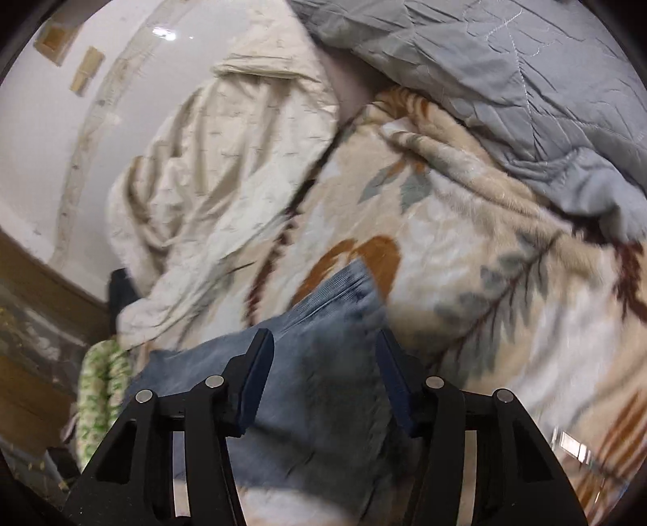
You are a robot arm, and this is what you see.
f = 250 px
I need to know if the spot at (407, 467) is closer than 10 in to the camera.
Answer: yep
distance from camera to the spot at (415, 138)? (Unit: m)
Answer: 0.209 m
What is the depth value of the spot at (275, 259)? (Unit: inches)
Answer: 12.1 in
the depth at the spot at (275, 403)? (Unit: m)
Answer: 0.188 m
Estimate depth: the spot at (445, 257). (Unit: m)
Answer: 0.173 m
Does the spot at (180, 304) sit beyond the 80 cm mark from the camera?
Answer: nope
